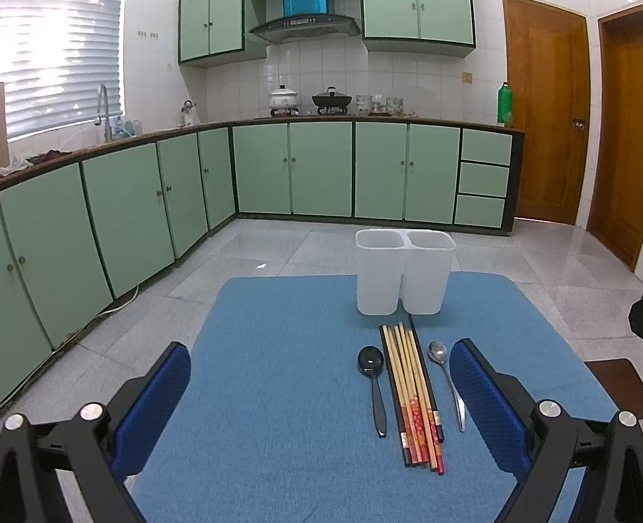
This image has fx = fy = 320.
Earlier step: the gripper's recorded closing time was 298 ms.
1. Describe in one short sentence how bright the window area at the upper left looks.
The window area is very bright, with daylight coming through the blinds.
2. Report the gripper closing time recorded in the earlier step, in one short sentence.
The recorded gripper closing time was 298 ms.
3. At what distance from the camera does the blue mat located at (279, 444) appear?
1.0 ft.
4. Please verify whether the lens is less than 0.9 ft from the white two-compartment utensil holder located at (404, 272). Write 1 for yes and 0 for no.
0
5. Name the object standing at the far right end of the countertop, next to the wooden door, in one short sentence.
It is a green bottle.
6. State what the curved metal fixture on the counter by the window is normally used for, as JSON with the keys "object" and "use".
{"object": "faucet", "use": "supplying water for washing and rinsing"}
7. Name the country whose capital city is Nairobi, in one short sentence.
Nairobi is the capital of Kenya.
